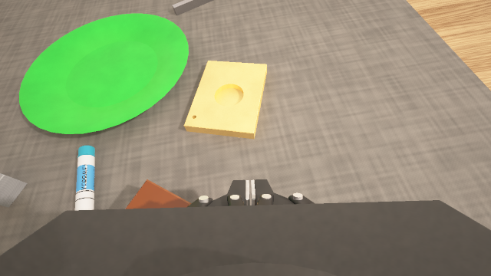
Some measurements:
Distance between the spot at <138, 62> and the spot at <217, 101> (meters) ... 0.133 meters
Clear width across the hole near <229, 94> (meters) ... 0.032 meters
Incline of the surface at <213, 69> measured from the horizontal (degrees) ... 0 degrees
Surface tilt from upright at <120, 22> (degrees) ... 75 degrees
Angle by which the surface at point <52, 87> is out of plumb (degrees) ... 70 degrees
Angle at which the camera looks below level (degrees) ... 59 degrees
